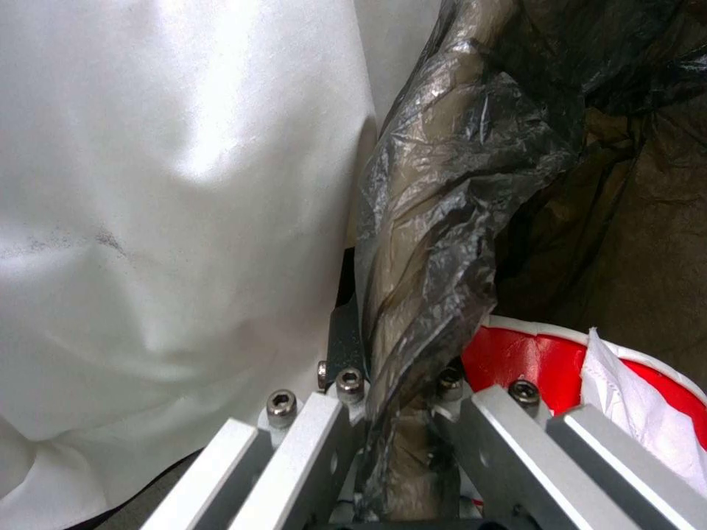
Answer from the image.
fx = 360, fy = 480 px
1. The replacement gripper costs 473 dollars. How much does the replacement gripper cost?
473 dollars
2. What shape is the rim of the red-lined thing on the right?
Curved, like part of a circle
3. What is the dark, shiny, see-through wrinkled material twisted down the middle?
It looks like a thin plastic bag.
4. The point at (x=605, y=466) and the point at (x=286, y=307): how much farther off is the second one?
6.5 cm.
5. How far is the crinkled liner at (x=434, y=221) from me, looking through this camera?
About 9.5 cm.
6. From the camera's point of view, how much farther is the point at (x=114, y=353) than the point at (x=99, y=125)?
By about 3.7 cm.
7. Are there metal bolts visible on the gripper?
Yes, there are.
